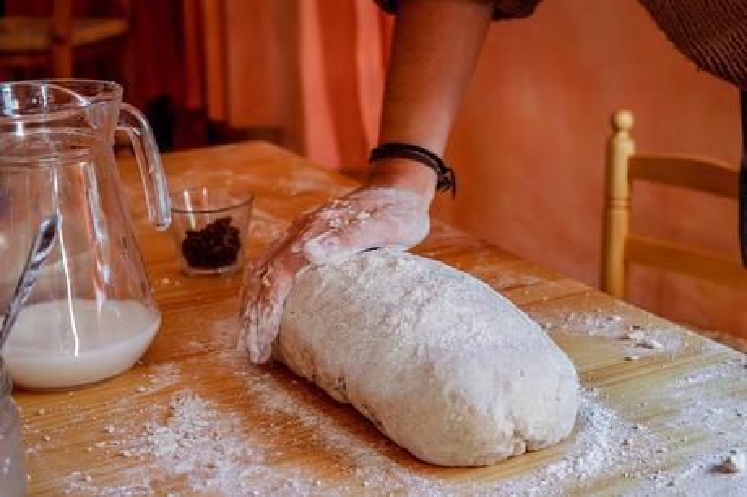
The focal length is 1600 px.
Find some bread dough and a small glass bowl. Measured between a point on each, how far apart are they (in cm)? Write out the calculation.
Bread dough: pixel (431, 358), depth ≈ 114.7 cm
Small glass bowl: pixel (210, 229), depth ≈ 146.8 cm
Gap across the image ≈ 21.4 cm
Depth gap = 146.8 - 114.7 = 32.1 cm
Distance = √(gap across the image² + depth gap²) = √(21.4² + 32.1²) = 38.6 cm
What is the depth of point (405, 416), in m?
1.14
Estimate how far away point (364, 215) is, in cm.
131.5
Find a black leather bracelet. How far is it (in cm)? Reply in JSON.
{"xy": [419, 158], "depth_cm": 144.6}
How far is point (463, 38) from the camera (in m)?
1.51
